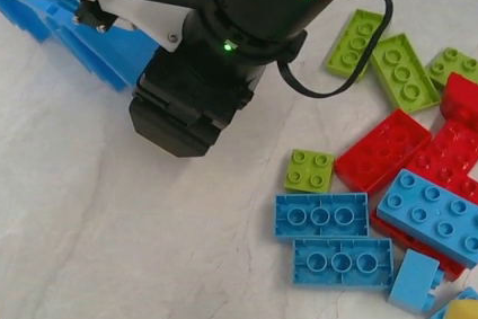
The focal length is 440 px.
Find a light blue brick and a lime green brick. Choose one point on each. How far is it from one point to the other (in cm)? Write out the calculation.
Light blue brick: pixel (440, 218), depth ≈ 26.4 cm
Lime green brick: pixel (309, 171), depth ≈ 32.3 cm
Gap across the image ≈ 7.1 cm
Depth gap = 32.3 − 26.4 = 5.9 cm
Total distance = √(gap across the image² + depth gap²) = √(7.1² + 5.9²) = 9.2 cm
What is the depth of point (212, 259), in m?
0.335
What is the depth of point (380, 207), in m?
0.275
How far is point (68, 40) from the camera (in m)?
0.348
